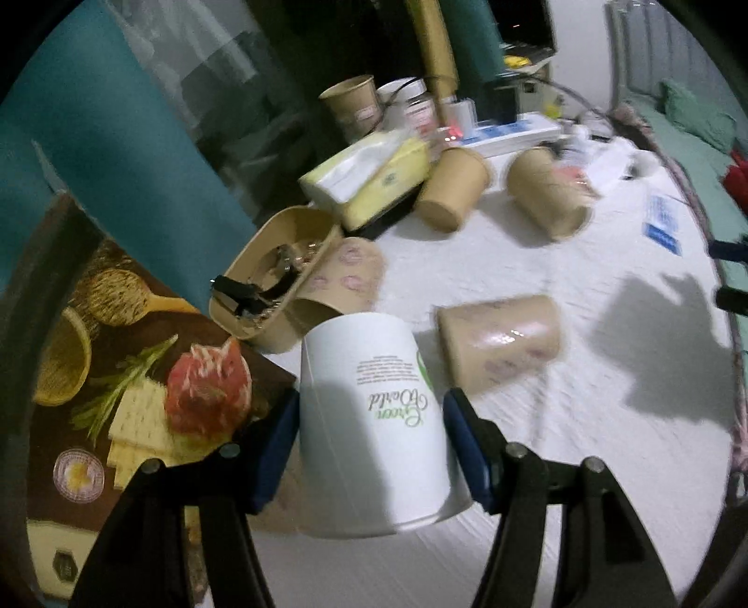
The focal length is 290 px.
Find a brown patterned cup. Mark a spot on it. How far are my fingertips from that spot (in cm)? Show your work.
Where the fingertips would meet: at (370, 394), depth ≈ 13.1 cm
Brown patterned cup: at (344, 284), depth ≈ 23.5 cm
Forward = object depth − fingertip depth = 23.5 − 13.1 = 10.4 cm
Right of the fingertips ≈ -2.2 cm
Down from the fingertips ≈ -6.4 cm
Straight-line distance = √(forward² + right² + down²) = √(10.4² + (-2.2)² + (-6.4)²) = 12.4 cm
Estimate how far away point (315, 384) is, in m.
0.105
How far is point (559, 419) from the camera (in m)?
0.180
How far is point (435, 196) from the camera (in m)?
0.264
